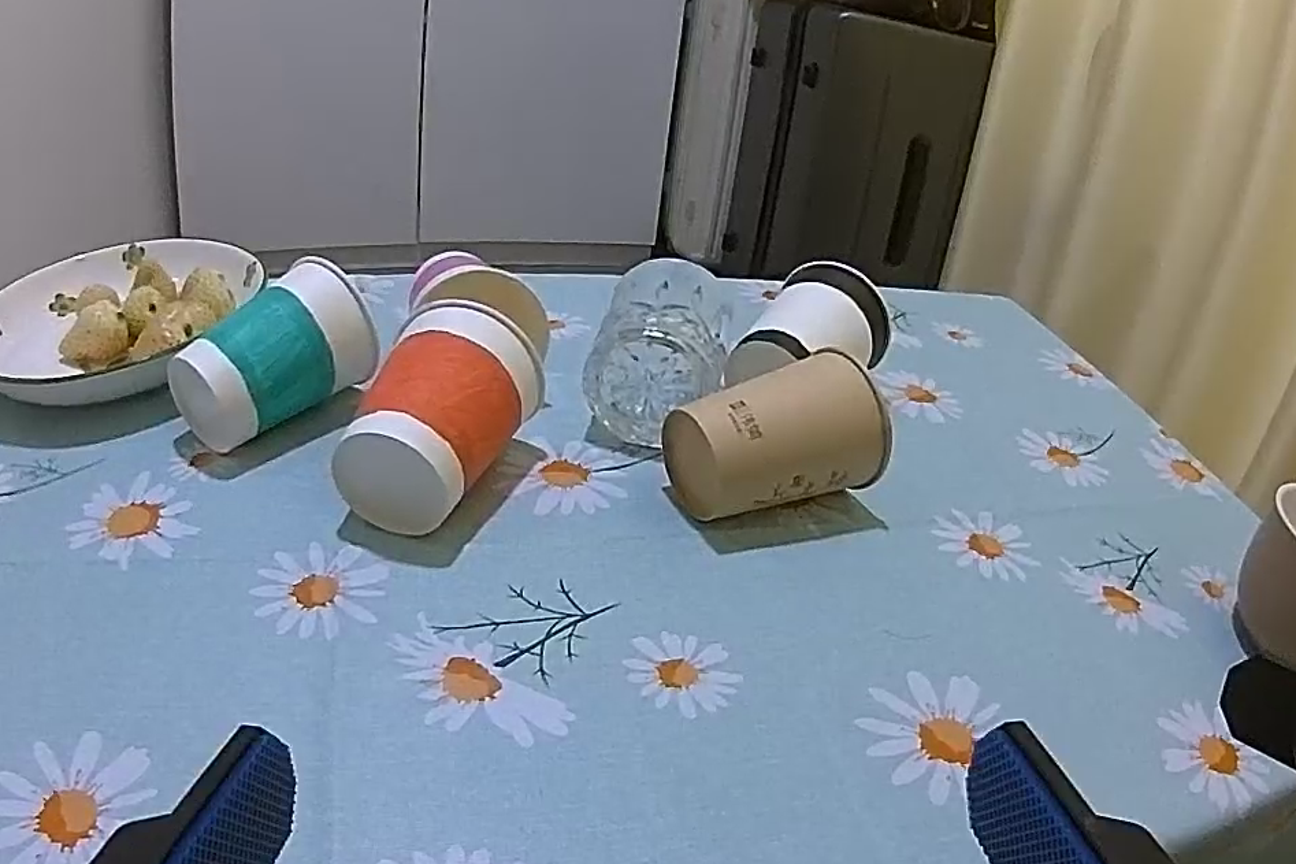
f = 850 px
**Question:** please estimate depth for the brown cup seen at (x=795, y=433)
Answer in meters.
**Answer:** 0.361

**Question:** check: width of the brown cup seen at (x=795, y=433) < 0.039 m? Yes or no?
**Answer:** No

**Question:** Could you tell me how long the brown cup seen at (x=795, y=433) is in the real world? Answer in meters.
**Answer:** 0.104

